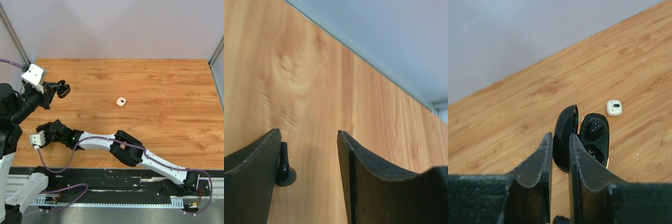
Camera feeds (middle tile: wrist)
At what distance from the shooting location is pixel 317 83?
7.98 inches

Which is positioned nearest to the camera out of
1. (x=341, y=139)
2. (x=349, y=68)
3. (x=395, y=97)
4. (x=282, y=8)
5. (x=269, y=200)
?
(x=269, y=200)

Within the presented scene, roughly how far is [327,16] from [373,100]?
0.14 m

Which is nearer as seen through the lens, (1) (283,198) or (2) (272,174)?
(2) (272,174)

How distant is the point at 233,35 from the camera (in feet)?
0.47

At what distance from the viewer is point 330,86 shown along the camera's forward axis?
0.22 meters

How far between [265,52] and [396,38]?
0.858ft

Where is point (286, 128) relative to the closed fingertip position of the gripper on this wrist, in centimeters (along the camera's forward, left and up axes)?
(1.2, 2.0, 0.4)

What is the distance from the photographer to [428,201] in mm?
36

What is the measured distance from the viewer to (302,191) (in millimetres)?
158

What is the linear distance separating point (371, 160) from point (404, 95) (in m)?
0.31

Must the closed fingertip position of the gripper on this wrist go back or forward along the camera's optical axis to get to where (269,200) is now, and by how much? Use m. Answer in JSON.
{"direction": "back", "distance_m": 0.037}

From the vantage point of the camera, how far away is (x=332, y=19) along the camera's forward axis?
0.31m

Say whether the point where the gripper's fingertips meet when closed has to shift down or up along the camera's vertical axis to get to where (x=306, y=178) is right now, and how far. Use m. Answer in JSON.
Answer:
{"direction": "down", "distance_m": 0.038}

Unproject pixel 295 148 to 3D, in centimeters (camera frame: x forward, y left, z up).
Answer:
(16.3, 3.3, -3.0)

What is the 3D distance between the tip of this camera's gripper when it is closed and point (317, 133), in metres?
0.04

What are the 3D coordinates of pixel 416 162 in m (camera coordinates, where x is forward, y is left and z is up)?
(0.345, -0.133, -0.084)

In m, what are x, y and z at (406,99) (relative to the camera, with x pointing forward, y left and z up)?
(0.374, -0.125, 0.022)

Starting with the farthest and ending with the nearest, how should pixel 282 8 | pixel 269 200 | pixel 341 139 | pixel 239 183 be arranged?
1. pixel 282 8
2. pixel 341 139
3. pixel 269 200
4. pixel 239 183

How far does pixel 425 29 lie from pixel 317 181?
0.987ft

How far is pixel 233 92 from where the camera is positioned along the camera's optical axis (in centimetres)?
13.3

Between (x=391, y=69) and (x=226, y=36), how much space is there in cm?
36.3

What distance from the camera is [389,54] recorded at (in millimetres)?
393

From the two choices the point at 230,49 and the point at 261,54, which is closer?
the point at 230,49

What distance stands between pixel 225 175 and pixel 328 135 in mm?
136

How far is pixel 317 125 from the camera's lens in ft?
0.62

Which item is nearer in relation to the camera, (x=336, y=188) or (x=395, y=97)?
(x=336, y=188)
